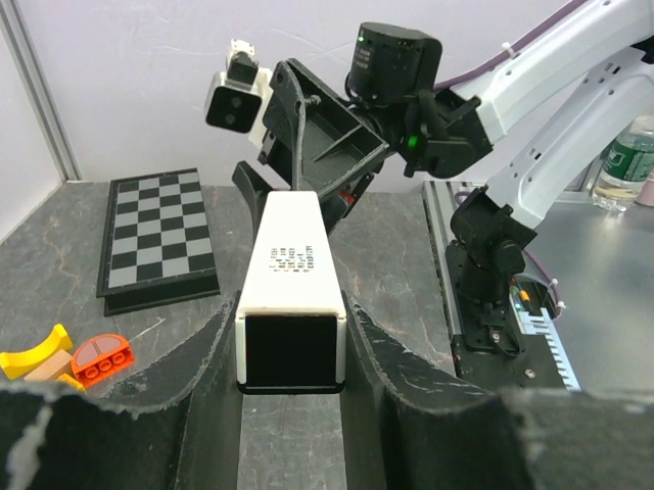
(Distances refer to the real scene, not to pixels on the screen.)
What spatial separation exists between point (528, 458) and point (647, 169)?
869 mm

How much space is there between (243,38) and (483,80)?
0.457 meters

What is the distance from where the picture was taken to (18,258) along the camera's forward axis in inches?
26.07

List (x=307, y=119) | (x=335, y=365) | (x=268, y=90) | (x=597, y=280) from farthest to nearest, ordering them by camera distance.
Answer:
1. (x=597, y=280)
2. (x=268, y=90)
3. (x=307, y=119)
4. (x=335, y=365)

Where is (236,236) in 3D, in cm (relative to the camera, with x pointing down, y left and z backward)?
(-1.4, 15.0, -72.0)

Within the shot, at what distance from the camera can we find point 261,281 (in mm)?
130

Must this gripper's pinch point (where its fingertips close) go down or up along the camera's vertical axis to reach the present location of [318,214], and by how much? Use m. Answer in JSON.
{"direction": "up", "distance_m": 0.032}

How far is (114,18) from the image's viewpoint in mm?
711

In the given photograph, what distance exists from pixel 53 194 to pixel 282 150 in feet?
2.166

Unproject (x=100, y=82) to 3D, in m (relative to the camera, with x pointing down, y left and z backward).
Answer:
(-0.297, 0.413, -0.775)

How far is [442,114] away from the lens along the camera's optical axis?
15.88 inches

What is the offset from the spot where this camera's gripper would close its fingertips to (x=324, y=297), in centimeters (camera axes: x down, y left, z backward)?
(-0.5, -1.1, 2.9)

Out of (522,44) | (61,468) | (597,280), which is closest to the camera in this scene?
(61,468)

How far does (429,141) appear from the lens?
39.0cm

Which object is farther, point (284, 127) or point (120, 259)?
point (120, 259)

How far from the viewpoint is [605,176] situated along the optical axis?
2.533 ft

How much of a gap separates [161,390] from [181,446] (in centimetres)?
1.2

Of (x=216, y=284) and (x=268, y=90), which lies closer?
(x=268, y=90)

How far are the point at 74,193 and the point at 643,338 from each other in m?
0.935

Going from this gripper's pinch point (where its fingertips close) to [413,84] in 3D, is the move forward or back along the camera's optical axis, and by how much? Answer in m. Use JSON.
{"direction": "forward", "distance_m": 0.214}

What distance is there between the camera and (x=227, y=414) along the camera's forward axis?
102 mm

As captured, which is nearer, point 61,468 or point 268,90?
point 61,468

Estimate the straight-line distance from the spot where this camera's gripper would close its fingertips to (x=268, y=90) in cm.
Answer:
26.4

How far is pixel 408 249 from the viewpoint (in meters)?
0.698

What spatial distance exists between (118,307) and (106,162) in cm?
42.9

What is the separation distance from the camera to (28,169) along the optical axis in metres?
0.782

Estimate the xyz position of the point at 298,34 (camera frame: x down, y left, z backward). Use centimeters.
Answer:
(-34.2, 4.7, -71.2)
